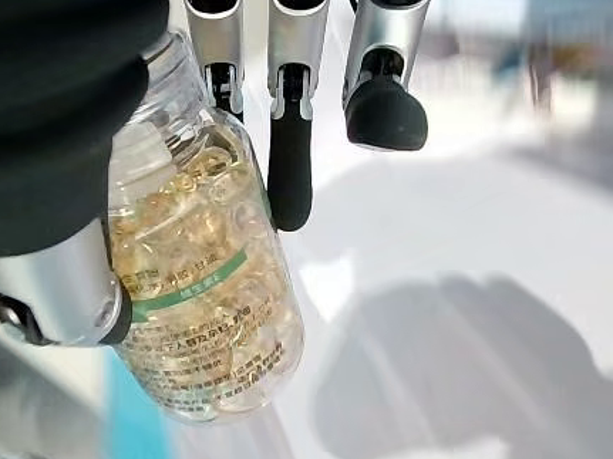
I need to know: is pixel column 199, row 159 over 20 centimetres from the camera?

no

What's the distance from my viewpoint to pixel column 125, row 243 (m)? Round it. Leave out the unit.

0.09

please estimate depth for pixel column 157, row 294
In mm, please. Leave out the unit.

97

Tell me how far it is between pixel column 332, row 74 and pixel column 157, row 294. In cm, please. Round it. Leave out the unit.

38

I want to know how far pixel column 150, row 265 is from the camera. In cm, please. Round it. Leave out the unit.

9

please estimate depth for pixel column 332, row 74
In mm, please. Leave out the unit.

428

